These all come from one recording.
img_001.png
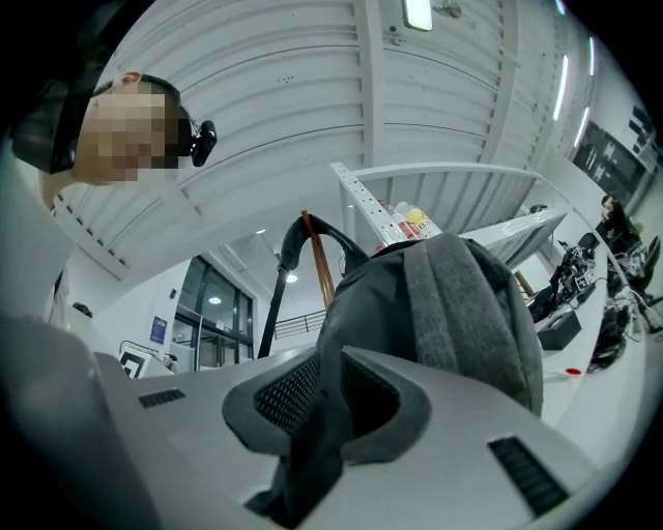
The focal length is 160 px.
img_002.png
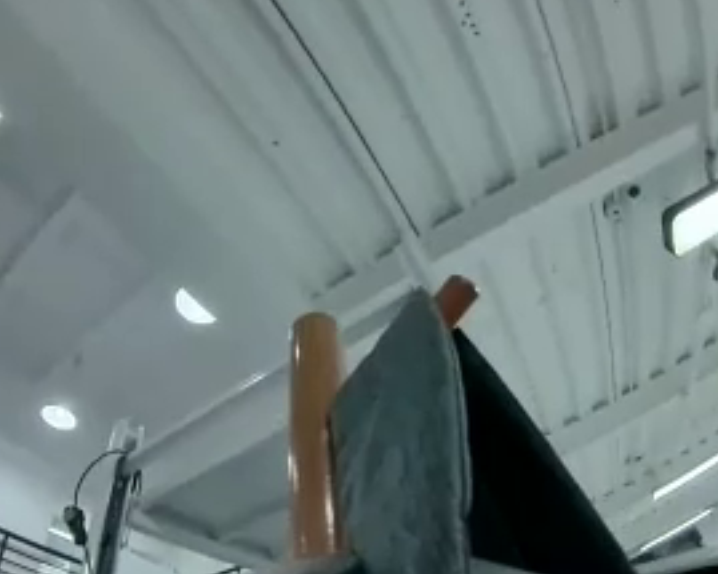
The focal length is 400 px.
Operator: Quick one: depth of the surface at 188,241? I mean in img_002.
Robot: The range from the camera to the surface at 188,241 is 4.0 feet.
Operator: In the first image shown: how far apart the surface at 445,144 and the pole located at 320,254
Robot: Between the surface at 445,144 and the pole located at 320,254, the distance is 7.4 feet.
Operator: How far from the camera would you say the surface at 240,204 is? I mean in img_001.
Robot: Judging by eye, the surface at 240,204 is 4.7 feet from the camera.
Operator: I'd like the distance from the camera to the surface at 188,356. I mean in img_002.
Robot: The distance from the camera to the surface at 188,356 is 6.0 feet.
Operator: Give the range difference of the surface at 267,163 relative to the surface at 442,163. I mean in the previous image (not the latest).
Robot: Compared with the surface at 442,163, the surface at 267,163 is farther from the lens by 2.2 feet.
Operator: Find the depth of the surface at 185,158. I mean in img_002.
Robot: From where the picture was taken, the surface at 185,158 is about 3.9 feet away.
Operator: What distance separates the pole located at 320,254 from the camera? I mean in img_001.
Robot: Seen from the camera, the pole located at 320,254 lies at a depth of 1.4 feet.
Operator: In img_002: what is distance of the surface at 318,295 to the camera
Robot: The surface at 318,295 appears at a camera distance of 5.4 feet.
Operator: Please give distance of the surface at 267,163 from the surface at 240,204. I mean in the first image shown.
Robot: The direct distance between the surface at 267,163 and the surface at 240,204 works out to 1.7 feet.
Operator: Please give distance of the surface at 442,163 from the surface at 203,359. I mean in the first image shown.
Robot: The 3D distance between the surface at 442,163 and the surface at 203,359 comes to 16.1 feet.
